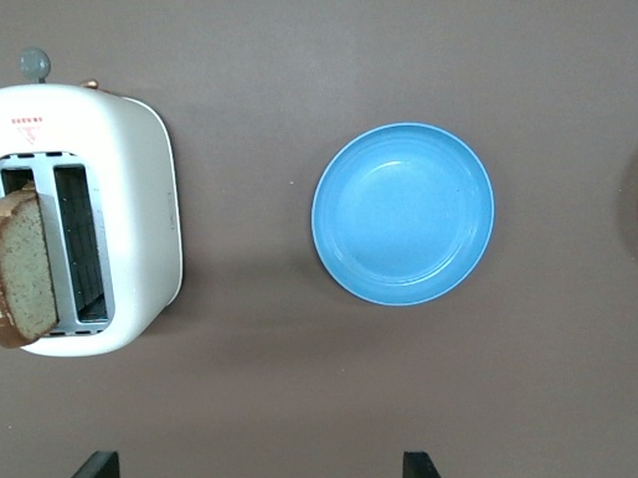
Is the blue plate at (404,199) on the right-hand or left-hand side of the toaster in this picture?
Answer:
right
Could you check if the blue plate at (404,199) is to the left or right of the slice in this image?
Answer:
right
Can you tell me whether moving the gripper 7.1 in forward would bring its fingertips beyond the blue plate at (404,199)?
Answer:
no
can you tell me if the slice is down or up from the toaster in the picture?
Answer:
down
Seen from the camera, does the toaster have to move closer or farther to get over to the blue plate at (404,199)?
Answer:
farther
